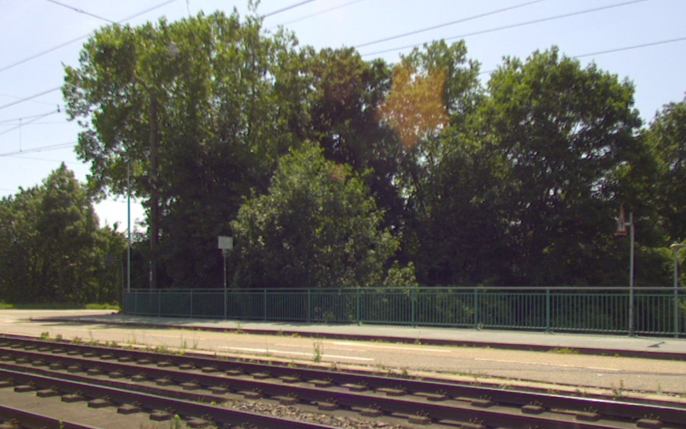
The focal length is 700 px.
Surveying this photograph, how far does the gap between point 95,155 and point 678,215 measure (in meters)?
36.9

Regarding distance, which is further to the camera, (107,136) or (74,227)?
(74,227)

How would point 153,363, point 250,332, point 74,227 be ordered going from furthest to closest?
point 74,227 > point 250,332 > point 153,363

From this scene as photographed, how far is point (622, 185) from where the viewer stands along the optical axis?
36.5 metres

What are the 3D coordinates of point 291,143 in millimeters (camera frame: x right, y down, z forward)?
(-2880, -3789, 38817)

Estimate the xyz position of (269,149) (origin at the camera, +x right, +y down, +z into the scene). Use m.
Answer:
(-4.03, -3.41, 38.37)

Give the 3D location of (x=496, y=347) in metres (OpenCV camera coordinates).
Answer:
(3.77, 3.17, 16.99)

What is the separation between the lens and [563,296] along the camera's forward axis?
36102 mm

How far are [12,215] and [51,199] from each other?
466cm

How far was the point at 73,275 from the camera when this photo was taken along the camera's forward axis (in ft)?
229

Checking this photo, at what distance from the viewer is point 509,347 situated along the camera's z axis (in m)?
16.9

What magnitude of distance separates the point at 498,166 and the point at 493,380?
33824 millimetres

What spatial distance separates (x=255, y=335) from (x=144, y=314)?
1462 centimetres

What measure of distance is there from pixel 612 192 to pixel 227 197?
20241mm

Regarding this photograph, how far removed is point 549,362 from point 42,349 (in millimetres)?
11098

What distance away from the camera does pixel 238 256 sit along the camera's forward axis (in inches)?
1353

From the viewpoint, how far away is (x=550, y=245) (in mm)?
42857

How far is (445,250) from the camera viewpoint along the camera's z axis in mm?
41830

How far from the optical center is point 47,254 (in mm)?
60610

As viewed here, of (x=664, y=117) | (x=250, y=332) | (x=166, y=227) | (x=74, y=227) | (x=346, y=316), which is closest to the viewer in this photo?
(x=250, y=332)

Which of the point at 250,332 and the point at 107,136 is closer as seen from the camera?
the point at 250,332

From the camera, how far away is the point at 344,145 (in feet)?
164

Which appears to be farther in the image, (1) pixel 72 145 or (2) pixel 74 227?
(2) pixel 74 227
